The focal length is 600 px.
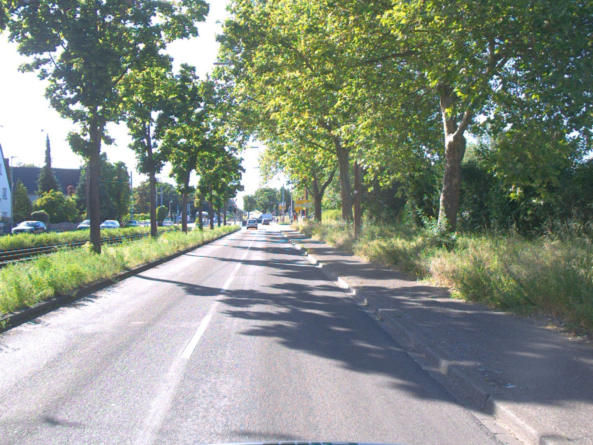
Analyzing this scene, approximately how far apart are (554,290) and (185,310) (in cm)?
559

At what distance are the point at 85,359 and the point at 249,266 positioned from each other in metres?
12.5

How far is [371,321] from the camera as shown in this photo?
29.6 ft

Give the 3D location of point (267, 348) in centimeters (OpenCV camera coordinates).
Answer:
(-34, 141, 703)

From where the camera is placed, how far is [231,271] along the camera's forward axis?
676 inches

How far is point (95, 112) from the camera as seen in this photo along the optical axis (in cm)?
1727

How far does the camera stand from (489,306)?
9507 mm

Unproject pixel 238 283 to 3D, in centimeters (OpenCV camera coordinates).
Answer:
(-136, 137, 1406)

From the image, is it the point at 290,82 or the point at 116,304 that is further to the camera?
the point at 290,82

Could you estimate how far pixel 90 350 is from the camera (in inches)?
272

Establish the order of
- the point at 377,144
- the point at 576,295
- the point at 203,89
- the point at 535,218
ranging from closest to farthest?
the point at 576,295, the point at 377,144, the point at 535,218, the point at 203,89

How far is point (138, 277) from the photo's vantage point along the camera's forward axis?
1535 cm

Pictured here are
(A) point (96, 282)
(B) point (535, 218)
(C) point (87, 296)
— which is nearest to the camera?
(C) point (87, 296)

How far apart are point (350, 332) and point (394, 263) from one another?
369 inches

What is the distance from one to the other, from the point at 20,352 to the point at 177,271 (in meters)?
10.1

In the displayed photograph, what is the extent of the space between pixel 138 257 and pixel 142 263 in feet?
2.95

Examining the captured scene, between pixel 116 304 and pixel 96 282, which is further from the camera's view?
pixel 96 282

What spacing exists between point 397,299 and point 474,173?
64.5 ft

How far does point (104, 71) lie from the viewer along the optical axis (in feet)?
50.3

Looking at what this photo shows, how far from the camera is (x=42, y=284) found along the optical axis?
1058 cm

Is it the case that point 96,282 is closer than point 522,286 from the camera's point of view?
No

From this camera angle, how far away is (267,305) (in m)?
10.5

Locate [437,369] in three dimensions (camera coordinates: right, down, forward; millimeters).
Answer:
(1484, 1476, 6378)
